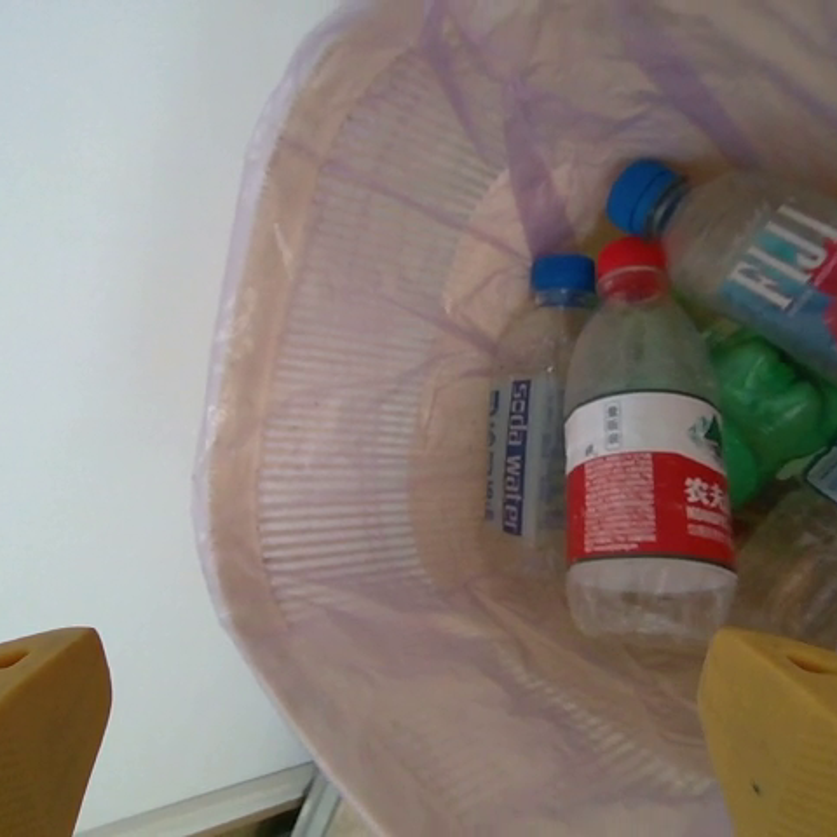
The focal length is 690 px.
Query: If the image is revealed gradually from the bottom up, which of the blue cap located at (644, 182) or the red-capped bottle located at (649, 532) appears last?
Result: the blue cap
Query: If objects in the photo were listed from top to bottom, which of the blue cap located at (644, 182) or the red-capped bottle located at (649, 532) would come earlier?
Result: the blue cap
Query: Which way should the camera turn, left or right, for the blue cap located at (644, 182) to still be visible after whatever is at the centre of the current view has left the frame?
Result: right
